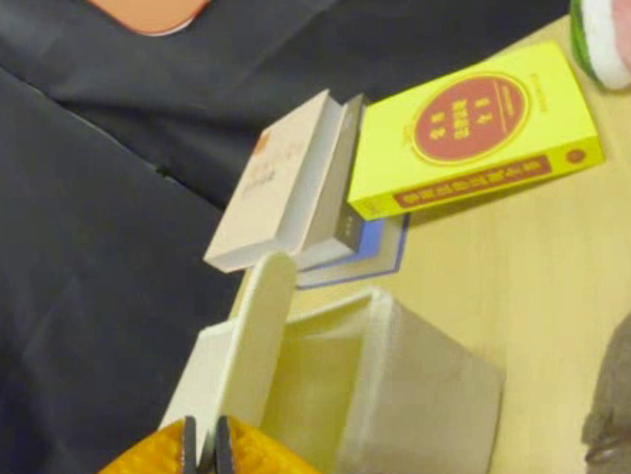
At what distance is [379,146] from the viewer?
54.1cm

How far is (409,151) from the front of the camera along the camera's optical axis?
505 millimetres

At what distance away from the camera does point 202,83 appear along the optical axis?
861mm

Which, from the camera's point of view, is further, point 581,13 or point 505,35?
point 505,35

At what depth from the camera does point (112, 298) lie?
0.965m

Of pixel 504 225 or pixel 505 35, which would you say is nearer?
pixel 504 225

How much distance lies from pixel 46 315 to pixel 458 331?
867 mm

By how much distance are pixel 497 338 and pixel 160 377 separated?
865mm

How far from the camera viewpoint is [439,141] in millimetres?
484

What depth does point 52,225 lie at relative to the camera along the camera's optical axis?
903 millimetres

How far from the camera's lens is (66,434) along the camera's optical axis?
2.811 ft

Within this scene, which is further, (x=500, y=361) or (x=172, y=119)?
(x=172, y=119)

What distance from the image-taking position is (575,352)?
0.300 meters

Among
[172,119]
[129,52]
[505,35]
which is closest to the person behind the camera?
[505,35]

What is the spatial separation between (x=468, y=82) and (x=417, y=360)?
0.418 metres

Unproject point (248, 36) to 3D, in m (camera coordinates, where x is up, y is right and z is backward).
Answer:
(0.413, -0.107, -0.753)

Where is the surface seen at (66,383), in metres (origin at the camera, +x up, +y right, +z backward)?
(-0.390, -0.541, -0.881)

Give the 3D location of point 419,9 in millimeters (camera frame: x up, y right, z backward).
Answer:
(404, 184, -635)

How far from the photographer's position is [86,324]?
36.44 inches

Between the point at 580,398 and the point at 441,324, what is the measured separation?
0.555 feet

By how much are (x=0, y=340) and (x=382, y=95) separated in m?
0.975

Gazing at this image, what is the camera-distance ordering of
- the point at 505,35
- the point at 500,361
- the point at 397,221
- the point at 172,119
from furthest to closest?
the point at 172,119 > the point at 505,35 > the point at 397,221 > the point at 500,361

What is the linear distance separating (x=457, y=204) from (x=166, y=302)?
0.763m
